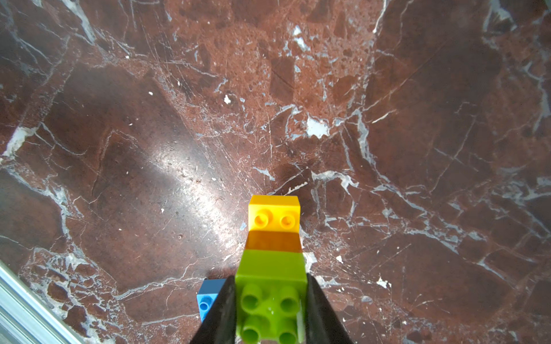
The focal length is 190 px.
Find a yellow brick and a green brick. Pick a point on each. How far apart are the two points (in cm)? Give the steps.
Yellow brick: at (274, 211), depth ~ 12.1 cm
Green brick: at (270, 276), depth ~ 8.7 cm
Gap in the image plane ~ 2.1 cm
Depth gap = 12.1 - 8.7 = 3.4 cm
Total distance = sqrt(gap in the image plane**2 + depth gap**2) = sqrt(2.1**2 + 3.4**2) = 4.0 cm
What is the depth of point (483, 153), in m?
0.16
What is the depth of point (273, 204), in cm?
12.2
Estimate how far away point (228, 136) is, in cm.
16.8
